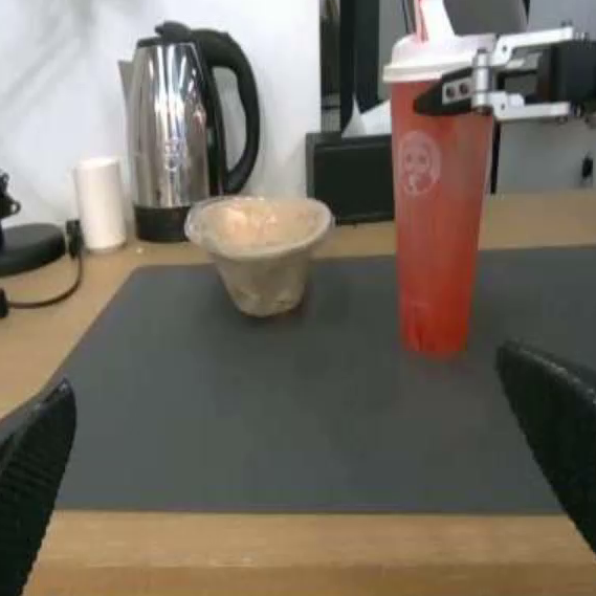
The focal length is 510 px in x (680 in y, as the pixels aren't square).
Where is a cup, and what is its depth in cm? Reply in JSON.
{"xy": [95, 175], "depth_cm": 71.1}
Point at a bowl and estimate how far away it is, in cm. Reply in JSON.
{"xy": [252, 269], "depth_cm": 45.2}
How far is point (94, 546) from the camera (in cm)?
26.1
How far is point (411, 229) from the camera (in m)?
0.388
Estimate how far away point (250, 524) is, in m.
0.266
